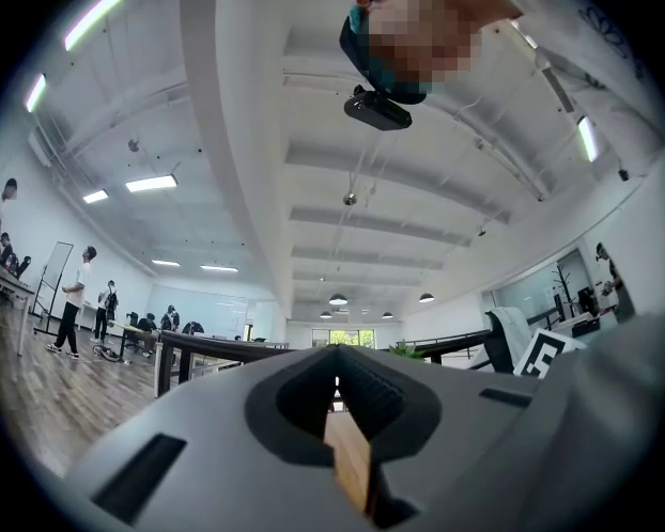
the point at (277, 138) z distance from camera ... 6 ft
the point at (253, 322) z distance from camera ... 16 ft
the point at (311, 294) z distance from camera ... 22 ft
